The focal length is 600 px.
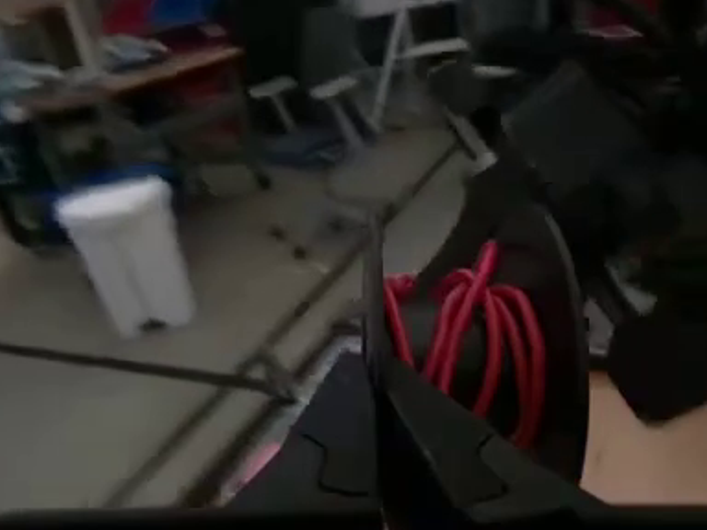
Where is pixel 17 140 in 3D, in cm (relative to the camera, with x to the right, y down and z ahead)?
(-195.8, -72.4, 339.1)

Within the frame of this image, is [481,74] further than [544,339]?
Yes

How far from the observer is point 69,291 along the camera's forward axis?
3231 mm

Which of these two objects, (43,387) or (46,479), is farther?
(43,387)

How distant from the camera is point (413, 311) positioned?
13.7 centimetres

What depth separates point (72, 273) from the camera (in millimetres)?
3492

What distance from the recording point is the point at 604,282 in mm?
245

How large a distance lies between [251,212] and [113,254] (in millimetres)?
1528

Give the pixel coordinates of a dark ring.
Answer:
[558, 346]

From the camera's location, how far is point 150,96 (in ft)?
11.47

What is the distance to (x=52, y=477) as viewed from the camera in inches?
72.16

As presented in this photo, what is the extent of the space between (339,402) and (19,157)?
392.9 centimetres

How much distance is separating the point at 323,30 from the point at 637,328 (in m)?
3.00

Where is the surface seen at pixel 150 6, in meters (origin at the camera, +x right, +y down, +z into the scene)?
(-1.540, -1.953, 4.478)

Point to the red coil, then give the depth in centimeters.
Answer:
(455, 332), 13.1 centimeters

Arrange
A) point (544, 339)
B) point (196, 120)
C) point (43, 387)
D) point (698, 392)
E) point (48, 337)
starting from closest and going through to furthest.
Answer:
point (544, 339) < point (698, 392) < point (43, 387) < point (48, 337) < point (196, 120)

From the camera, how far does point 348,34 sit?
9.589 feet

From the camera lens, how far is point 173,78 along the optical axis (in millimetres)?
3483

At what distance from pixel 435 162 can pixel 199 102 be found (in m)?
1.57
